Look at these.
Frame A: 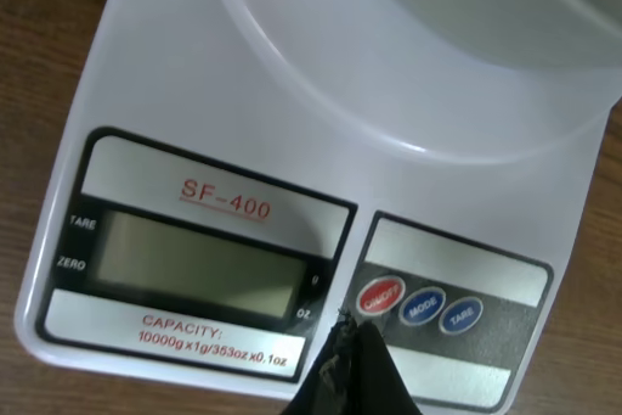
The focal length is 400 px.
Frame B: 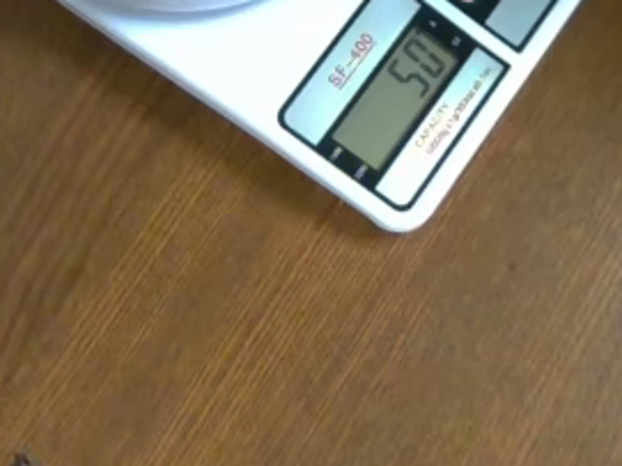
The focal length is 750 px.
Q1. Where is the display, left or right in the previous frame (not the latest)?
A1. Left

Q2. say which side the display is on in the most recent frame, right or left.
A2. Right

